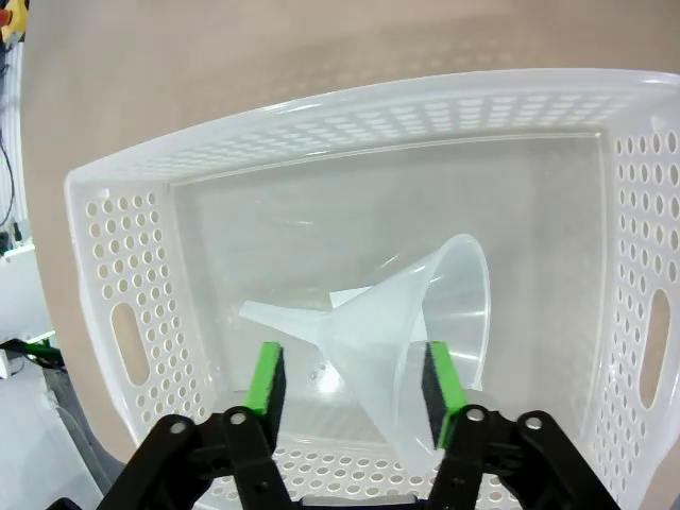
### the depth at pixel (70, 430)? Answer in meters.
approx. 2.024 m

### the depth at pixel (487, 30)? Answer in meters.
approx. 0.166 m

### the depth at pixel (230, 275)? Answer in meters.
approx. 0.245 m

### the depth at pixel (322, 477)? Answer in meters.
approx. 0.221 m

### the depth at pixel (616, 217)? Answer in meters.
approx. 0.165 m

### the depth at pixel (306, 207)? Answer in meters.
approx. 0.218 m

